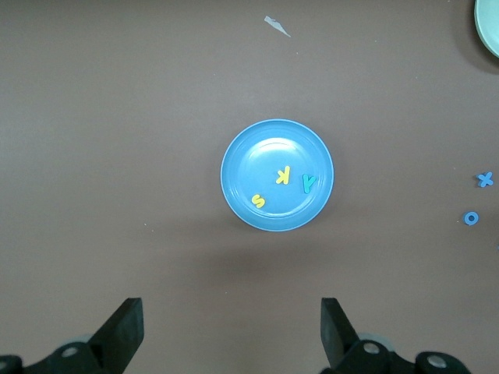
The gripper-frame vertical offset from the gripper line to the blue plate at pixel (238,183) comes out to 0.041 m up.
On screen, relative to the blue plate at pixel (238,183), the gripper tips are lower.
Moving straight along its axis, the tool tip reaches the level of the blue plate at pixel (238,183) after 0.385 m.
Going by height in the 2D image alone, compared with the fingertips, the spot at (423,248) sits higher.
